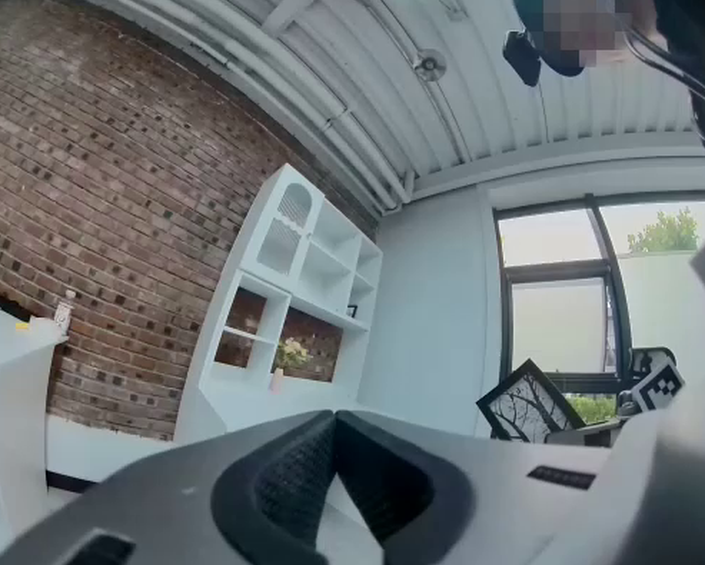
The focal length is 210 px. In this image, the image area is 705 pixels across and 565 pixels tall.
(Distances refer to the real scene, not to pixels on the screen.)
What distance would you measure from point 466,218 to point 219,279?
1.938 m

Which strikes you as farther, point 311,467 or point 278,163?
point 278,163

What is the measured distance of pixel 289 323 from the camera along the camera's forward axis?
1356mm

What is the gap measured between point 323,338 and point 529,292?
68.17 inches

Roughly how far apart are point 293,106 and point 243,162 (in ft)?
2.041

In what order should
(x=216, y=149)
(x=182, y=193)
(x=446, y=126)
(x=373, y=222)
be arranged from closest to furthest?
(x=182, y=193) < (x=216, y=149) < (x=446, y=126) < (x=373, y=222)

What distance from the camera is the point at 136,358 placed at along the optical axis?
66.0 centimetres

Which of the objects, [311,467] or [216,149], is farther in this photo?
[216,149]

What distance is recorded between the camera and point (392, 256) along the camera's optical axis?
2.073m

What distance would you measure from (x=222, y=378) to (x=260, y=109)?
6.020 feet

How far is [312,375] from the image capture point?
1.457 metres

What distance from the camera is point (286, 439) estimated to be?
0.067 metres

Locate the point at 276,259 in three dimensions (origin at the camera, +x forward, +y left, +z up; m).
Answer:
(0.999, 0.364, 0.114)

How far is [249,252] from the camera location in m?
0.866

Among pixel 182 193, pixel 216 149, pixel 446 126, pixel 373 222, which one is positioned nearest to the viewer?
pixel 182 193

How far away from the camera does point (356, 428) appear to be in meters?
0.083

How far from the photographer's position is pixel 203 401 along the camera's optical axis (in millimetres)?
558

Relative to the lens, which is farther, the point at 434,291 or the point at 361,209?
the point at 361,209

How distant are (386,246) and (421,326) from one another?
92.5 centimetres

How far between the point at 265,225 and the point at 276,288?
299 mm

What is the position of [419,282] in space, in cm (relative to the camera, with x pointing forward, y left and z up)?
(177.2, -56.1, 0.4)

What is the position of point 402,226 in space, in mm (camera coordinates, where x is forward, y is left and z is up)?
(2167, -512, 571)

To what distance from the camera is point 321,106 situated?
1359 millimetres
